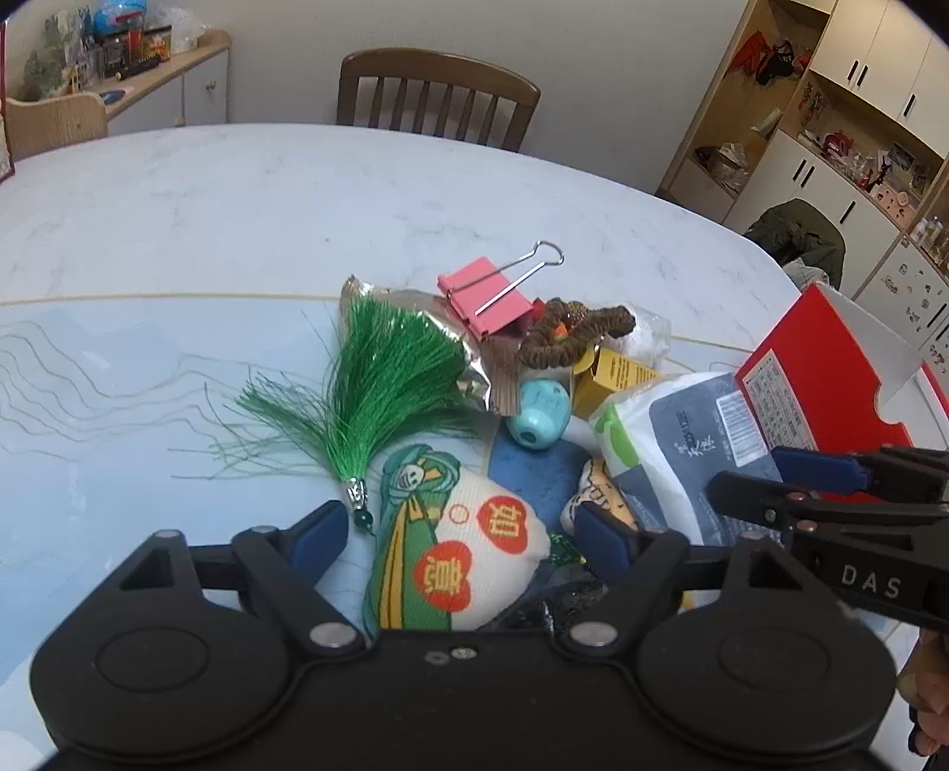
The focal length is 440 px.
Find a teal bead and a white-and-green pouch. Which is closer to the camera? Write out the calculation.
Teal bead: pixel (538, 412), depth ≈ 20.7 cm
White-and-green pouch: pixel (461, 551), depth ≈ 13.7 cm
Depths: 13.7 < 20.7
Closer to the camera: white-and-green pouch
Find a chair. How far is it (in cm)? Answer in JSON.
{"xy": [438, 94], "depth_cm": 84.4}
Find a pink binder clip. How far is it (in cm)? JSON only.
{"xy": [482, 294], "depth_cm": 22.9}
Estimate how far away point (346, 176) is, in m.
0.343
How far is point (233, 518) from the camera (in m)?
0.160
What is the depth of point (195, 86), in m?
0.570
